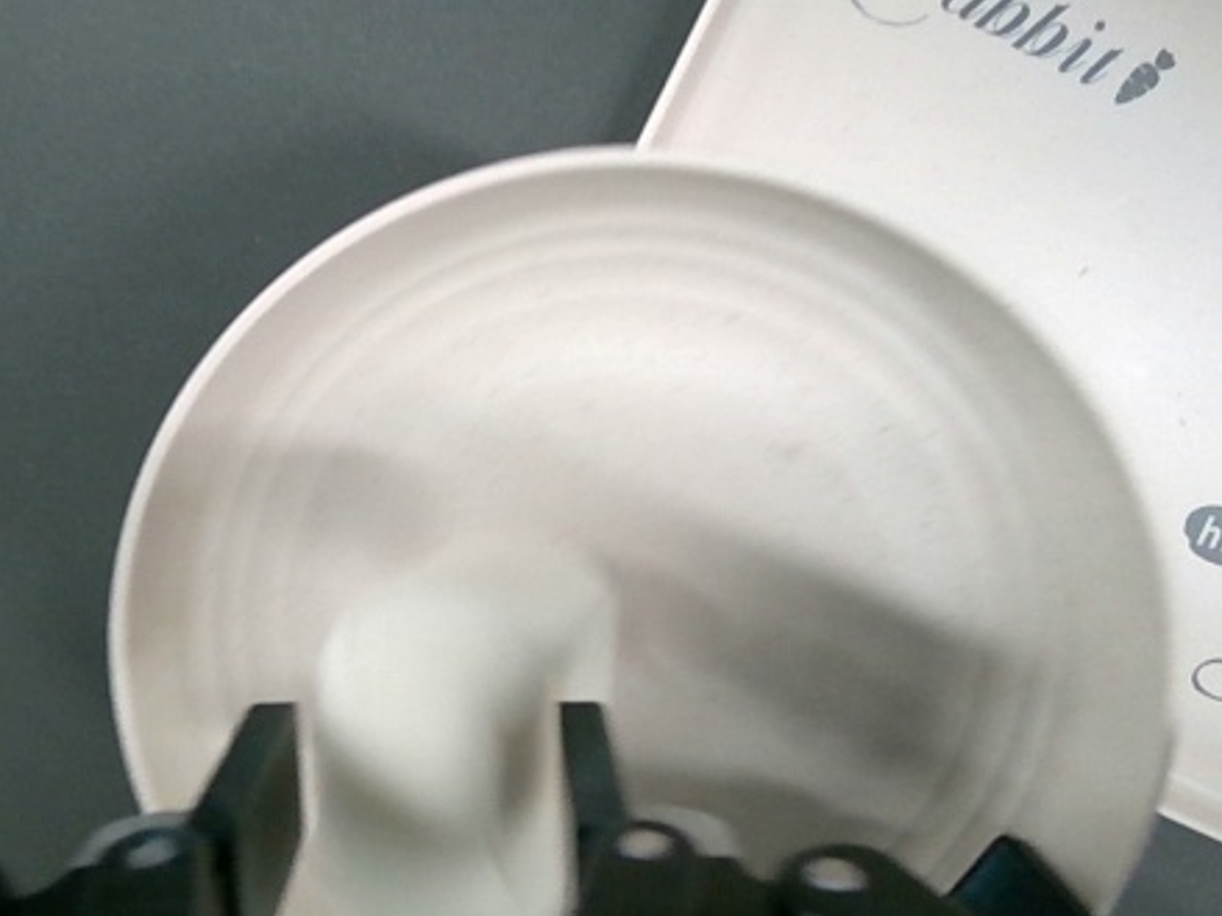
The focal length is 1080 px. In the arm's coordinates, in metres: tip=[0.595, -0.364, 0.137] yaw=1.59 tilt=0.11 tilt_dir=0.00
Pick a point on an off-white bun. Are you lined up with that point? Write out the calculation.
Off-white bun: at (446, 669)
Going straight down, the gripper lands at: (434, 752)
Gap right in the picture ≈ 0.001 m
Gap up in the picture ≈ 0.008 m
Picture right, in the arm's axes = (cos(yaw), sin(yaw)) = (cos(1.59), sin(1.59)) = (-0.019, 1.000)
Picture up, in the arm's axes = (-sin(yaw), cos(yaw)) = (-1.000, -0.019)
Move = gap right · picture right + gap up · picture up = 0.001 · (-0.019, 1.000) + 0.008 · (-1.000, -0.019) = (-0.008, 0.001) m
New position = tip + move = (0.595, -0.364) + (-0.008, 0.001) = (0.587, -0.363) m
Distance to move = √((-0.008)² + 0.001²) = 0.008 m
Lined up (within 0.02 m)? 0.008 < 0.02, so yes
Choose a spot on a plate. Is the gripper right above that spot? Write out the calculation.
Plate: at (766, 446)
Going straight down, the gripper lands at: (434, 752)
Gap right in the picture ≈ 0.066 m
Gap up in the picture ≈ 0.040 m
Picture right, in the arm's axes = (cos(yaw), sin(yaw)) = (cos(1.59), sin(1.59)) = (-0.019, 1.000)
Picture up, in the arm's axes = (-sin(yaw), cos(yaw)) = (-1.000, -0.019)
Move = gap right · picture right + gap up · picture up = 0.066 · (-0.019, 1.000) + 0.040 · (-1.000, -0.019) = (-0.041, 0.065) m
New position = tip + move = (0.595, -0.364) + (-0.041, 0.065) = (0.554, -0.299) m
Distance to move = √((-0.041)² + 0.065²) = 0.077 m
Lined up (within 0.02 m)? 0.077 ≥ 0.02, so no
